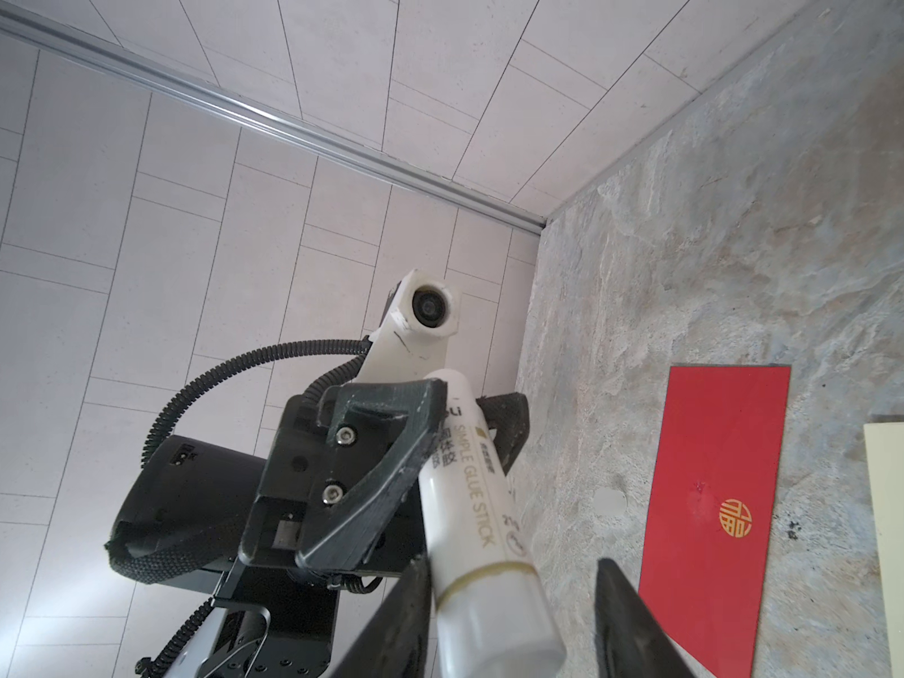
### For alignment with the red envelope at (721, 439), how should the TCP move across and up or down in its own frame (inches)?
7.2in to the right, then 4.2in down

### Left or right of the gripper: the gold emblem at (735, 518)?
right

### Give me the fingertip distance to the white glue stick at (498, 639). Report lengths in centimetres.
1.9cm

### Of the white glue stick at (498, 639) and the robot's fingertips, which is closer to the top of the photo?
the robot's fingertips

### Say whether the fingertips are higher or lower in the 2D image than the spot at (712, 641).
higher

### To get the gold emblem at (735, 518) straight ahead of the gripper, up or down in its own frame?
down

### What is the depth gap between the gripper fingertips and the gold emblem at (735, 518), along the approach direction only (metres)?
0.145m

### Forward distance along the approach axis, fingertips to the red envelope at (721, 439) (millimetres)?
190mm

